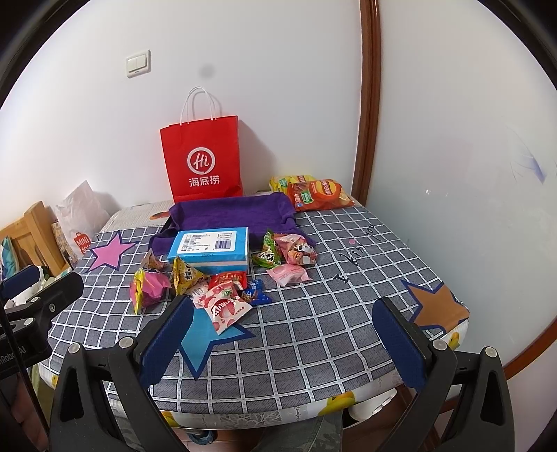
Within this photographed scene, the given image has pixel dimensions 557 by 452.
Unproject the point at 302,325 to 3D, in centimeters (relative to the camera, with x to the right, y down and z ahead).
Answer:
(3.1, 13.8, 31.3)

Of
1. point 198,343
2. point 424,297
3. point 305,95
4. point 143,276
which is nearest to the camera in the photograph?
point 198,343

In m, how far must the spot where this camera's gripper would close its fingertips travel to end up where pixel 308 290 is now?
0.260

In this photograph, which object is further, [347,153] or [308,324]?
[347,153]

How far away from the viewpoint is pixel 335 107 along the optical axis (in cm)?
66.1

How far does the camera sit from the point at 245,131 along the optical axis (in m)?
0.653

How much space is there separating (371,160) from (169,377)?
0.886 metres

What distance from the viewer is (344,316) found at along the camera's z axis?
321mm

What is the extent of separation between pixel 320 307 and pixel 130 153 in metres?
0.768

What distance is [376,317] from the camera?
0.333 ft

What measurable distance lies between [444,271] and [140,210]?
3.317ft

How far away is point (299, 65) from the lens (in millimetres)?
546

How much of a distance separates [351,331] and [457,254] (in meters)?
0.398

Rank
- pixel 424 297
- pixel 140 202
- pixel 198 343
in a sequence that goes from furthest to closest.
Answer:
pixel 140 202, pixel 424 297, pixel 198 343

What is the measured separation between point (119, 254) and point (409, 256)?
731mm

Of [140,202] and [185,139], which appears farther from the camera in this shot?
[140,202]

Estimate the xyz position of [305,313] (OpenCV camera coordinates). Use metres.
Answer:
(0.036, 0.124, 0.330)

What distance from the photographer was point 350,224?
57.0 centimetres

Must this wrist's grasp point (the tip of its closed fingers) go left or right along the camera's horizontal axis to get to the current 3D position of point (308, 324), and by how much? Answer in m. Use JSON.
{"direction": "right", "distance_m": 0.039}

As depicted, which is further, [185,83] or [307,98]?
[307,98]

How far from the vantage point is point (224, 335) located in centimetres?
29.1

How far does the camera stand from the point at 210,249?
1.252ft

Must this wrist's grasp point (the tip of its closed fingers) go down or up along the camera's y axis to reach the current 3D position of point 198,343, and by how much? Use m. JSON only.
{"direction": "down", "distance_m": 0.123}

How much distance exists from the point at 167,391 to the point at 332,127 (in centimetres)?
86.5

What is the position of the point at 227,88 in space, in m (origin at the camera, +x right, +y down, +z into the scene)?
(-0.177, -0.474, 0.548)

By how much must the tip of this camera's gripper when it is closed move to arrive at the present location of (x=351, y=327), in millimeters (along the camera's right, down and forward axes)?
(107, 106, 174)

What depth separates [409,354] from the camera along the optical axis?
0.065m
